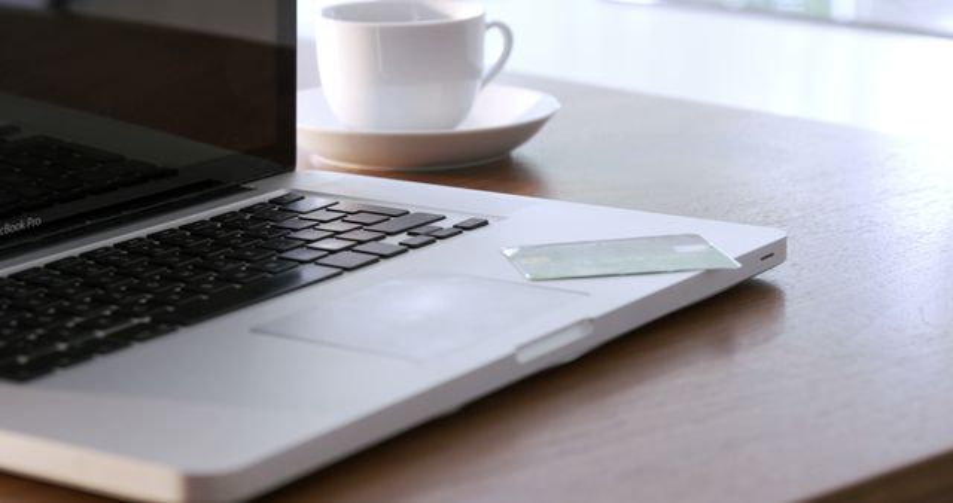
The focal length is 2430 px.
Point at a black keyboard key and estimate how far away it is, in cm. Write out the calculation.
Location: (249, 293)
Endpoints: (158, 320), (338, 270)
Span in the image = √((338 − 158)² + (320 − 270)²) = 187 px
Real span ≈ 7.1 cm
Distance from the camera = focal length × real span ÷ span in the image = 2430 × 7.1 ÷ 187 = 92.3 cm
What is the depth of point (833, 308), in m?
0.957
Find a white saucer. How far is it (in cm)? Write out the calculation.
Location: (426, 148)
Endpoints: (298, 145), (557, 109)
Span in the image = √((557 − 298)² + (145 − 109)²) = 261 px
Real span ≈ 13.2 cm
Distance from the camera = focal length × real span ÷ span in the image = 2430 × 13.2 ÷ 261 = 122.9 cm
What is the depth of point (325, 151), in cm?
122.4
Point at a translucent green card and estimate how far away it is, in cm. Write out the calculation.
Location: (618, 258)
Endpoints: (511, 261), (734, 261)
Span in the image = 734 − 511 = 223 px
Real span ≈ 8.8 cm
Distance from the camera = focal length × real span ÷ span in the image = 2430 × 8.8 ÷ 223 = 95.9 cm
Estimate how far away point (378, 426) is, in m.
0.805
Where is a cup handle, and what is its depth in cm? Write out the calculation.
Location: (502, 54)
Endpoints: (484, 87), (504, 23)
Span in the image = √((504 − 484)² + (87 − 23)²) = 67 px
Real span ≈ 3.7 cm
Distance from the camera = focal length × real span ÷ span in the image = 2430 × 3.7 ÷ 67 = 134.2 cm
